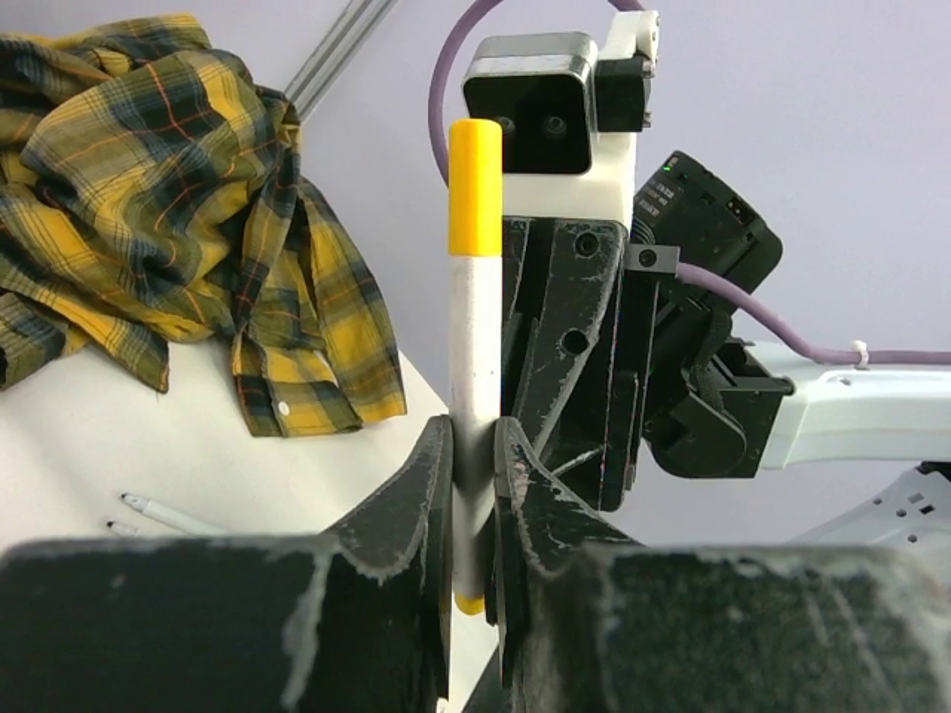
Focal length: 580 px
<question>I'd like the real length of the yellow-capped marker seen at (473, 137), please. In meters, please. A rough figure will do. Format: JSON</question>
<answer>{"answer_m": 0.12}</answer>
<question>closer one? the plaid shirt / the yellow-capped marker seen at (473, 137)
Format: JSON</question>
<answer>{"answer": "yellow-capped marker"}</answer>
